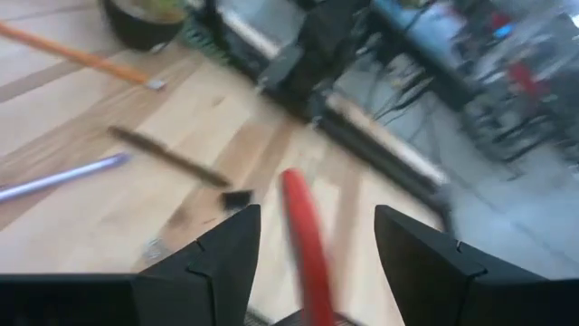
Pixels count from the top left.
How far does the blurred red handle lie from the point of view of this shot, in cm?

12.2 centimeters, roughly.

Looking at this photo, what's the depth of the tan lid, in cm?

This photo doesn't show any tan lid.

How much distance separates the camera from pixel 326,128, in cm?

52.4 centimeters from the camera.

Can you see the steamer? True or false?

False.

